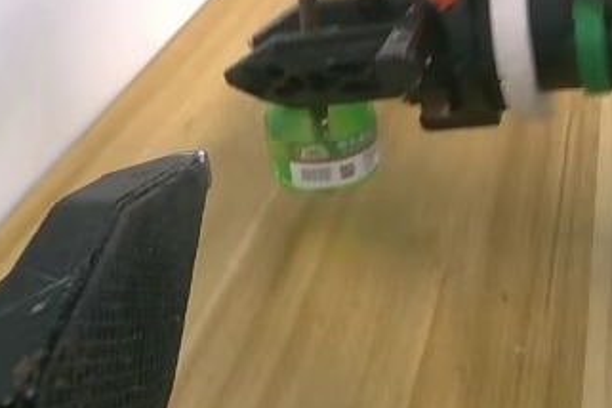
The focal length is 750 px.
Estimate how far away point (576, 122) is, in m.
0.382
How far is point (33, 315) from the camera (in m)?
0.063
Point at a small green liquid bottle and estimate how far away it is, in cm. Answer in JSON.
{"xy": [319, 143], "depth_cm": 27.3}
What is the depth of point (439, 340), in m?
0.271
